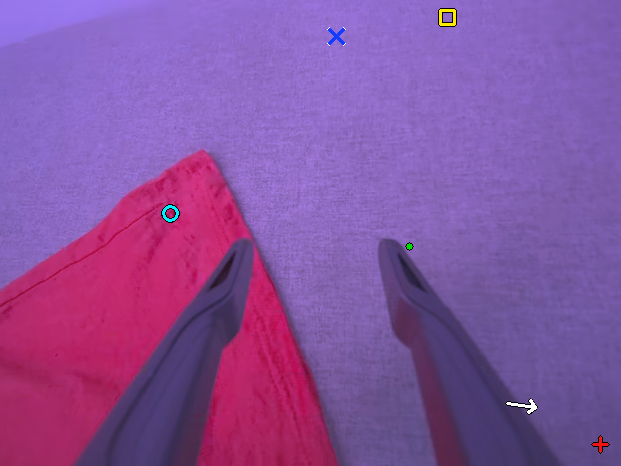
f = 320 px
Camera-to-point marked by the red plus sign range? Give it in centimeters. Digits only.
12.1
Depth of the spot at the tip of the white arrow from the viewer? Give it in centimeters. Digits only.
13.0
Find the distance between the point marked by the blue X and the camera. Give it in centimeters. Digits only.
22.7
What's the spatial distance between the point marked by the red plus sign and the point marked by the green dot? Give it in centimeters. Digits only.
11.2
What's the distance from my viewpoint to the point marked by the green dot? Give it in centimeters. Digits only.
16.1
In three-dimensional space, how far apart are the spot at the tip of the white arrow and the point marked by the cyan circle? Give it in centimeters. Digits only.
21.0
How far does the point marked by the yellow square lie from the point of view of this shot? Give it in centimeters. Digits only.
21.4
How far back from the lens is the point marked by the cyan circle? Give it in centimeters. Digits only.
19.4
